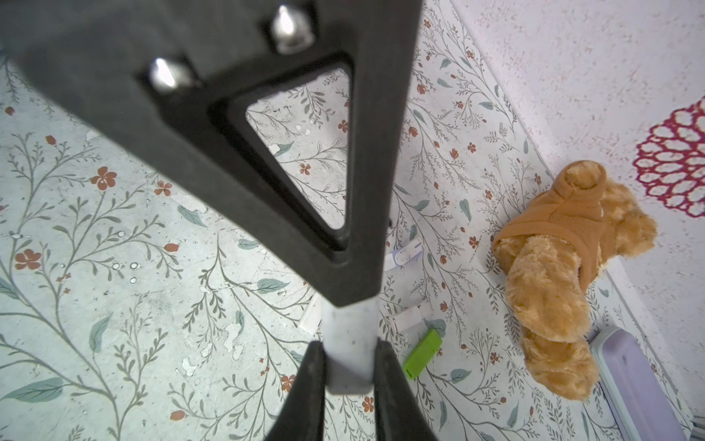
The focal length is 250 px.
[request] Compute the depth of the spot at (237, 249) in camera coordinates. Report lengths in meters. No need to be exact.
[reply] about 0.25 m
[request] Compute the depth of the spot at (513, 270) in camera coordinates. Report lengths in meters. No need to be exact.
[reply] about 0.28 m
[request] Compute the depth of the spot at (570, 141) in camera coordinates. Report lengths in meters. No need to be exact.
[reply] about 0.43 m
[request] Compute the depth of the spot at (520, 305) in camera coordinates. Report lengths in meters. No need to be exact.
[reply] about 0.24 m
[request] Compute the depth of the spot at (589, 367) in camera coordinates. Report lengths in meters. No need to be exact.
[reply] about 0.26 m
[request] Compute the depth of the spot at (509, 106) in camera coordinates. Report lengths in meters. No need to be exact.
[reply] about 0.45 m
